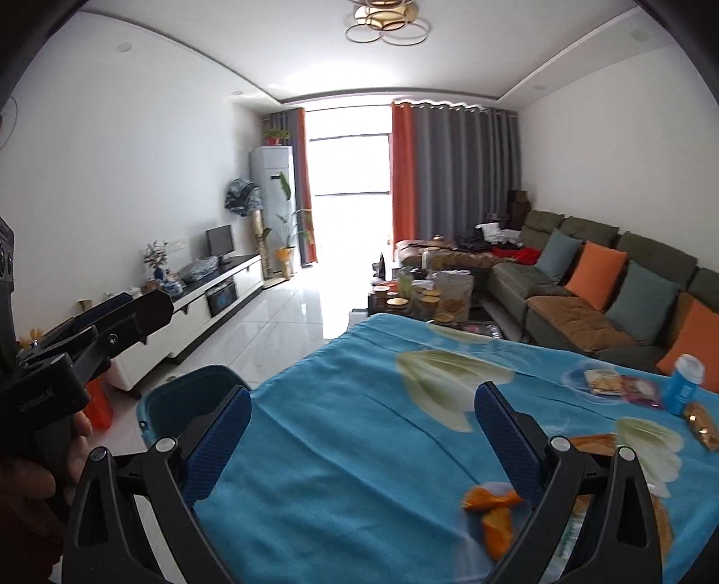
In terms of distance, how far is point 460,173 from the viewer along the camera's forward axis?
10.273 ft

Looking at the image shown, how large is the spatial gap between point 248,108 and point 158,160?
1775 mm

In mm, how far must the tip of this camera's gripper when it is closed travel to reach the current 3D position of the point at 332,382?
211

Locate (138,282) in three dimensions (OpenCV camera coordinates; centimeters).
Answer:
(-162.1, -22.1, 151.4)

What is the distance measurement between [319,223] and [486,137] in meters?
2.702

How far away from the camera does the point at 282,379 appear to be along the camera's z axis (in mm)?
330

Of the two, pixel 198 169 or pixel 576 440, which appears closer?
pixel 576 440

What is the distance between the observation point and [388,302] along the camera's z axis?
114.1cm

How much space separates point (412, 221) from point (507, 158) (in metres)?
1.656

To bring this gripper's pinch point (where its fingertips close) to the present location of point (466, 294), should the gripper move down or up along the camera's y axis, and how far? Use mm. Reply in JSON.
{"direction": "up", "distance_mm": 110}

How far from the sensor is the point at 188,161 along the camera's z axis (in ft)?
6.189

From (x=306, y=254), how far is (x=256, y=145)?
1.736 metres

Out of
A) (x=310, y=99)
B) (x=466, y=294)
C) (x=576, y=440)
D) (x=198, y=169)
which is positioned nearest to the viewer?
(x=576, y=440)

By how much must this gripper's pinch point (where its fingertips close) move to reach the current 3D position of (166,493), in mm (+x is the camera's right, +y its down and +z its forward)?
(-47, 6, -87)

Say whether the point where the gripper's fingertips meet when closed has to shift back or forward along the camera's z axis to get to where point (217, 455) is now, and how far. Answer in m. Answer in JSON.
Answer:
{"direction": "back", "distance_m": 0.055}

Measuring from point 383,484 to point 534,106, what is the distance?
3.935 m

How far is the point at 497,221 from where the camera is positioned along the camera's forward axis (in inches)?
119.06

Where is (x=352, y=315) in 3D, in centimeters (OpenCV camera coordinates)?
(-4.1, 1.2, 134.4)

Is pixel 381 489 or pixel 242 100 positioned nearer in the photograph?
pixel 381 489

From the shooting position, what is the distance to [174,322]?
1544 mm

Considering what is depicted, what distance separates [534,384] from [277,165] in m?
3.510

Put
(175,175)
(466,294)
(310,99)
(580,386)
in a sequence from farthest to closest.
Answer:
(310,99)
(175,175)
(466,294)
(580,386)

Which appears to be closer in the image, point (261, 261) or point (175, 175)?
point (175, 175)

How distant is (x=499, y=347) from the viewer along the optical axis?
38.0cm

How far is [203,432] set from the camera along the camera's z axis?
72mm

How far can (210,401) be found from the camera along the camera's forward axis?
43.7cm

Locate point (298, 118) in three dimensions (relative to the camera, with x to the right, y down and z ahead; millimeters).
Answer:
(-846, -2608, 2979)
